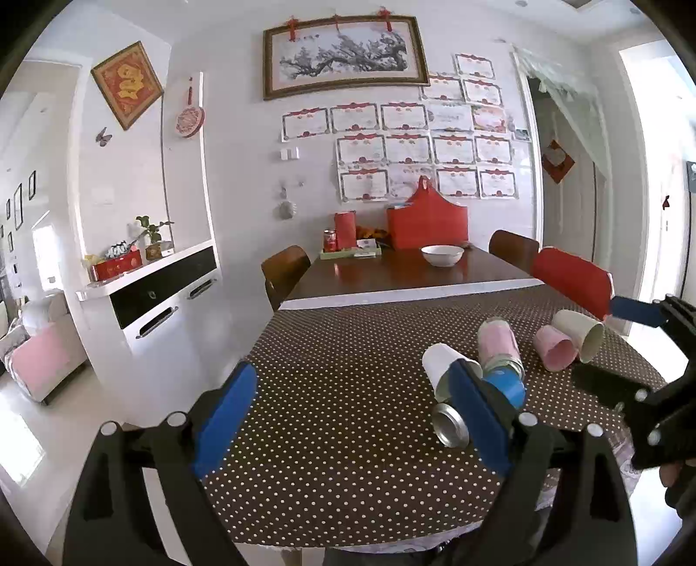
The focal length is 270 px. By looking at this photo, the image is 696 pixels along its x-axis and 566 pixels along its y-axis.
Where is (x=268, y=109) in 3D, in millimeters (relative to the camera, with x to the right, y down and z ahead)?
(-478, -1076, 1259)

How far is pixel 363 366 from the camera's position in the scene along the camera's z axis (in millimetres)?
450

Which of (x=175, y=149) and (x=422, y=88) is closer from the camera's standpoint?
(x=422, y=88)

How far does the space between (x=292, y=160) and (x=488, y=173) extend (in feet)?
3.81

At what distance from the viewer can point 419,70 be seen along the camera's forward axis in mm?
1123

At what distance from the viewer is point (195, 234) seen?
1.50 m

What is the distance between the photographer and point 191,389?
117.5 cm

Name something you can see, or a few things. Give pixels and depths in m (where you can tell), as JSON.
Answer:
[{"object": "cream cup", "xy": [581, 333]}, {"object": "white bowl", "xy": [443, 255]}, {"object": "red bag", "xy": [429, 224], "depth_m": 1.264}, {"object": "smaller pink cup", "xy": [555, 348], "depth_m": 0.342}]

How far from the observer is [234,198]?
1.45m

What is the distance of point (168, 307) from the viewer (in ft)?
3.51

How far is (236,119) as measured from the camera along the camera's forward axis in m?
1.28

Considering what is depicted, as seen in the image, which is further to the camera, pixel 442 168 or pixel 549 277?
pixel 442 168

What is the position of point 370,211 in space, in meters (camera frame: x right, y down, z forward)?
(0.119, -0.448, 1.458)

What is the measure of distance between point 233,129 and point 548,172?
263.4 centimetres

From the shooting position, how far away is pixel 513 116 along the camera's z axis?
1.18 m

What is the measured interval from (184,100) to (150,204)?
747 millimetres

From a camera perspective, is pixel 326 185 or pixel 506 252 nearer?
pixel 506 252

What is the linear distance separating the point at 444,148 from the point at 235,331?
1793 millimetres
